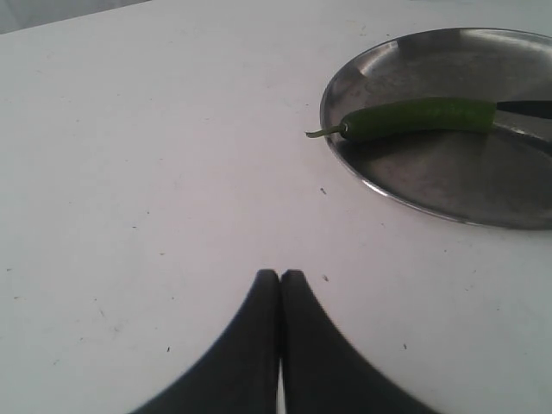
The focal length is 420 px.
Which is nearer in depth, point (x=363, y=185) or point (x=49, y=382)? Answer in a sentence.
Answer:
Out of point (x=363, y=185) and point (x=49, y=382), closest to the camera is point (x=49, y=382).
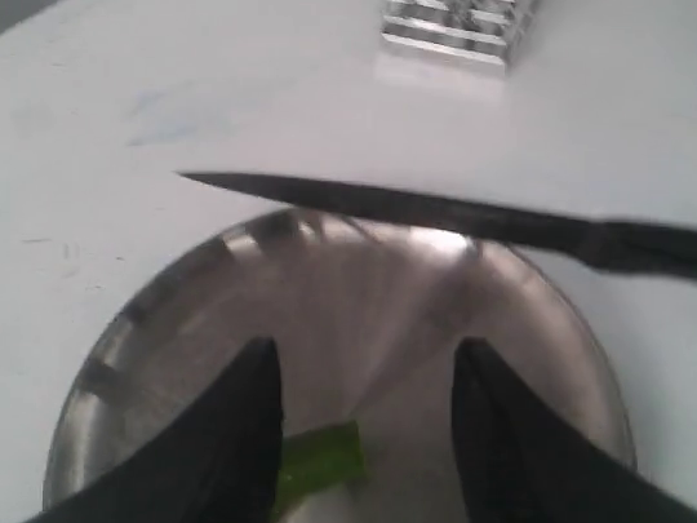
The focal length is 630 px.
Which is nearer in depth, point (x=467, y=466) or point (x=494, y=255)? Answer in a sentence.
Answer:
Out of point (x=467, y=466) and point (x=494, y=255), closest to the camera is point (x=467, y=466).
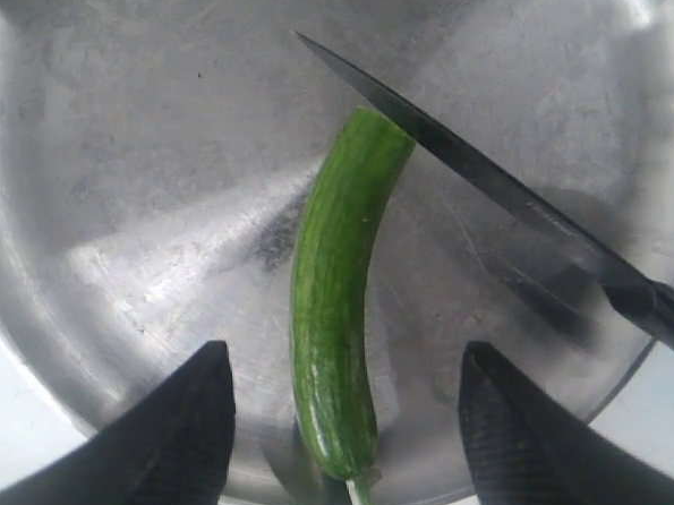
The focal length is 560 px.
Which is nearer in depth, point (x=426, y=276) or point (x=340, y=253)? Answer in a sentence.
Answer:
Out of point (x=426, y=276) and point (x=340, y=253), closest to the camera is point (x=340, y=253).
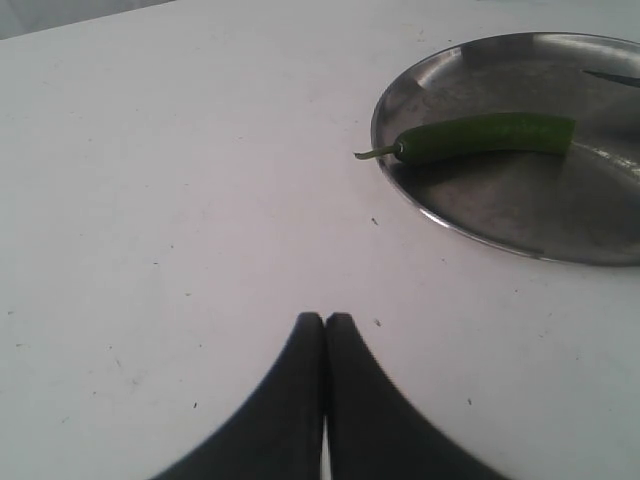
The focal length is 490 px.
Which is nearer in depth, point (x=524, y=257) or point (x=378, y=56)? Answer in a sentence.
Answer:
Out of point (x=524, y=257) and point (x=378, y=56), closest to the camera is point (x=524, y=257).
